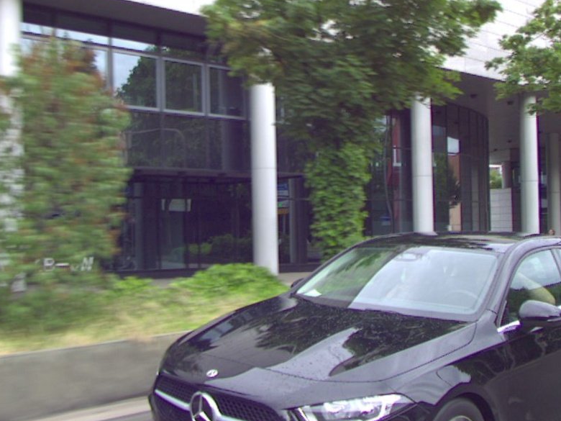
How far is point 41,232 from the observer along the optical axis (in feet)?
22.2

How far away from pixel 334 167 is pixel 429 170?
12.7m

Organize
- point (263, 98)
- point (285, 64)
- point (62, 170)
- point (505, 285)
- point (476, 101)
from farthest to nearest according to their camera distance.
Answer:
point (476, 101)
point (263, 98)
point (285, 64)
point (62, 170)
point (505, 285)

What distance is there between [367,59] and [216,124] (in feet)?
26.3

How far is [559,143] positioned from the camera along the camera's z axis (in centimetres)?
4497

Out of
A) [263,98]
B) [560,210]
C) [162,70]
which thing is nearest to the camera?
[263,98]

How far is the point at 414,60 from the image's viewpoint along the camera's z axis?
12.6 metres

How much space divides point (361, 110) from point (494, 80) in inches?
672

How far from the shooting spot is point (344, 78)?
38.0 feet

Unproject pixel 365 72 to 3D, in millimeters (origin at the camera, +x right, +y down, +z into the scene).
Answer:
(1356, -2169, 11876)

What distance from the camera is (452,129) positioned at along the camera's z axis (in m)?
32.0

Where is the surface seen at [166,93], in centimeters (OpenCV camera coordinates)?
(-349, -344, 2163)

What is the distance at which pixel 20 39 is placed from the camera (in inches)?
277

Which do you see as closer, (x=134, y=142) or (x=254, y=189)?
(x=134, y=142)

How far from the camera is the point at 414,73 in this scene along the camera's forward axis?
46.3ft

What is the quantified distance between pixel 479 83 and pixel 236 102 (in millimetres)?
10683

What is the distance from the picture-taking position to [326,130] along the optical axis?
41.8 feet

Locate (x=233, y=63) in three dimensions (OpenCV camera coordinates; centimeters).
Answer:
(-97, -286, 1444)

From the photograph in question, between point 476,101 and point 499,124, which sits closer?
point 476,101

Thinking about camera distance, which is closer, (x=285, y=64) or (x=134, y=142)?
(x=285, y=64)

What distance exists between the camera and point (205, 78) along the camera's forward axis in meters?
19.3

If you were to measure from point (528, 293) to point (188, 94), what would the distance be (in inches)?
710

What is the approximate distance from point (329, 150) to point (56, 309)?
6.26 meters
